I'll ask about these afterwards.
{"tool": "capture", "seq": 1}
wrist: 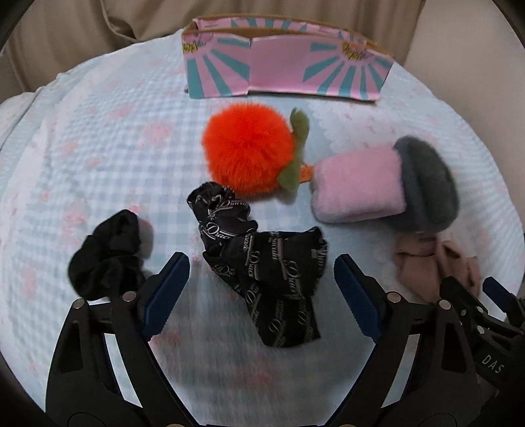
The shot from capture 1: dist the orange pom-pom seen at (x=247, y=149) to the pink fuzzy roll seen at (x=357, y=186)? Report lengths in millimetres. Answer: 84 millimeters
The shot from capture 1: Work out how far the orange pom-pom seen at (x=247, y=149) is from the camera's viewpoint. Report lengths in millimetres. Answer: 140 millimeters
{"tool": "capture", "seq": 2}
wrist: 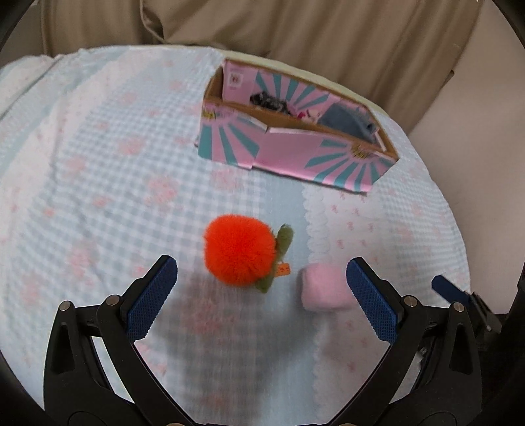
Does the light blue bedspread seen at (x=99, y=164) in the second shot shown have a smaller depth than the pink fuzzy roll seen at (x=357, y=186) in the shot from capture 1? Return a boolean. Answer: false
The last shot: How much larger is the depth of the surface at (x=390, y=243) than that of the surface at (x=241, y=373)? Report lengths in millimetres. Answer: 158 millimeters
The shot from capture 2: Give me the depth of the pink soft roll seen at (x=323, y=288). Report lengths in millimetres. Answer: 190 millimeters
